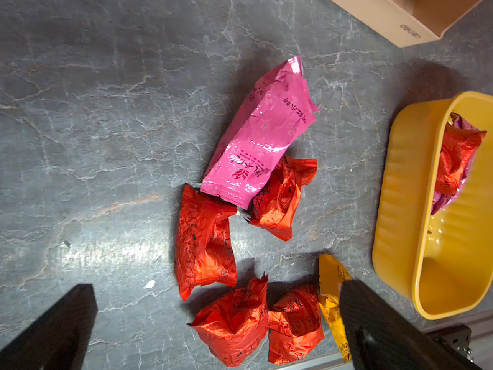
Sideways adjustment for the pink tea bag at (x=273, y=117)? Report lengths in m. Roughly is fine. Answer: 0.05 meters to the right
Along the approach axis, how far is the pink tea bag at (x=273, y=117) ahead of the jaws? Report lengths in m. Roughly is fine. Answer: 0.14 meters
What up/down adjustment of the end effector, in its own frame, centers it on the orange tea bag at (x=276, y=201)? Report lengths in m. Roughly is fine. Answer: 0.06 meters down
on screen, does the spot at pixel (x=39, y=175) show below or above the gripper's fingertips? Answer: above
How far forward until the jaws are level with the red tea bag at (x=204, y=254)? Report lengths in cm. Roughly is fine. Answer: 9 centimeters
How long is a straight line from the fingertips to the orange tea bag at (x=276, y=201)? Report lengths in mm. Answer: 147 millimeters
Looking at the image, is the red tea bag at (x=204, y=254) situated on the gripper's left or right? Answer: left
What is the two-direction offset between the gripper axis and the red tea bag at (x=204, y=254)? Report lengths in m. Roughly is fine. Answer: 0.01 meters to the left and 0.08 meters down
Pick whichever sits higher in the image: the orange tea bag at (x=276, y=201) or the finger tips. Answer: the orange tea bag at (x=276, y=201)
